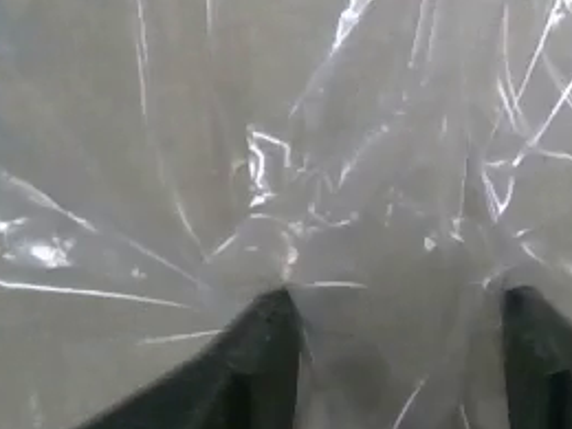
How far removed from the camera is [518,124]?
0.481ft

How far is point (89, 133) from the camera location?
0.567 feet

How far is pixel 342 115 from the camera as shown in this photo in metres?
0.16

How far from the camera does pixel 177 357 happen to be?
0.17 meters

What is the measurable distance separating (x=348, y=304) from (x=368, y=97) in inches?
1.49

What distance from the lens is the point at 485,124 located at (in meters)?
0.15

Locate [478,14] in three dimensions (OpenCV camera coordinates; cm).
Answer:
(3.4, -3.5, 14.8)

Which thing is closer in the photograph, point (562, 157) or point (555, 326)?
point (555, 326)

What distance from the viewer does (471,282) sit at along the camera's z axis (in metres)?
0.15

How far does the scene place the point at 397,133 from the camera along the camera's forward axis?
0.15 metres

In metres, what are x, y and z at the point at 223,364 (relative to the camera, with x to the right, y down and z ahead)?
(-0.007, 0.018, 0.108)

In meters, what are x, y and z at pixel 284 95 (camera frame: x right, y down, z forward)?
(0.000, -0.022, 0.160)

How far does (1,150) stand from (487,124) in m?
0.10

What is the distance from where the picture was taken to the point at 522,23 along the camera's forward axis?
5.72 inches

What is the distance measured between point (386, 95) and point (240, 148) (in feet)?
0.10

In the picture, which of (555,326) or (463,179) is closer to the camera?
(555,326)

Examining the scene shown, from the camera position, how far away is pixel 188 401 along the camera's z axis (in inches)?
3.77

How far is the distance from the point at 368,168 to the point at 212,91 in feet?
0.11

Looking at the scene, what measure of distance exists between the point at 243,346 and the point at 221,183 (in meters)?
0.06

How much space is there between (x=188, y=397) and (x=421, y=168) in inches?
2.80
